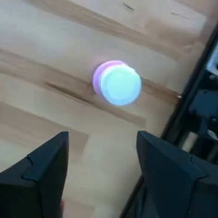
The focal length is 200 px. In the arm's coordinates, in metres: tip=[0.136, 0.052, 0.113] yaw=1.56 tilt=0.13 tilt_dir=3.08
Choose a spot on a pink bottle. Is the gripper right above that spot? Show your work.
Pink bottle: at (117, 83)
Going straight down, the gripper lands at: (97, 98)
Offset right in the picture: about 0.008 m
Offset up in the picture: about 0.028 m
Picture right, in the arm's axes = (cos(yaw), sin(yaw)) = (cos(1.56), sin(1.56)) = (0.011, 1.000)
Picture up, in the arm's axes = (-sin(yaw), cos(yaw)) = (-1.000, 0.011)
Move = offset right * picture right + offset up * picture up = 0.008 * (0.011, 1.000) + 0.028 * (-1.000, 0.011) = (-0.028, 0.008) m
New position = tip + move = (0.136, 0.052) + (-0.028, 0.008) = (0.108, 0.060) m
Length of the move = sqrt((-0.028)^2 + 0.008^2) = 0.029 m
Lined up (within 0.02 m)? 0.029 >= 0.02, so no
